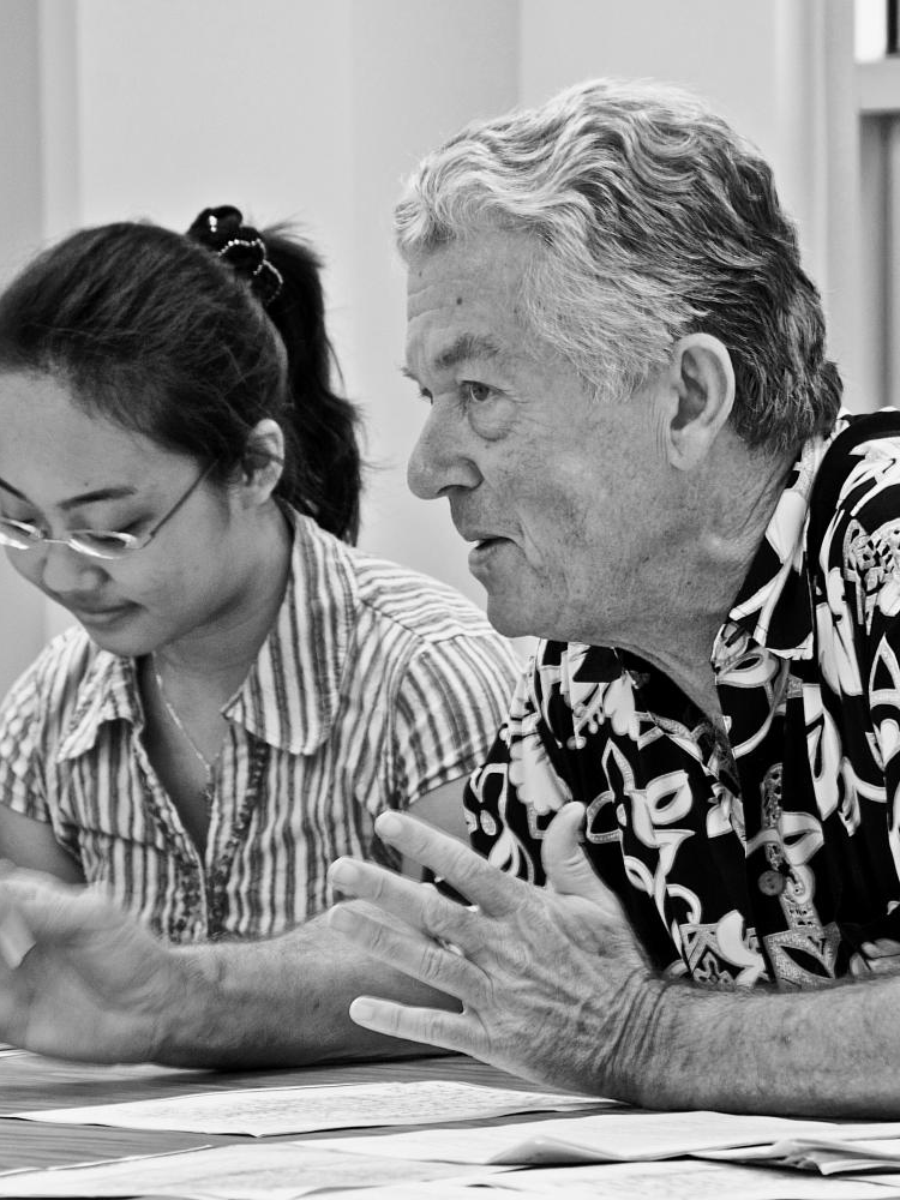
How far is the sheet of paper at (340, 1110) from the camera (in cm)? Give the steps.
Opposite edges: (8, 1117), (601, 1106)
True size ≈ 27.6 cm
Apparent size = √((601 - 8)² + (1117 - 1106)²) = 593 px
Focal length ≈ 5050 px
Depth = focal length × true size / apparent size = 5050 × 27.6 / 593 = 235.0 cm
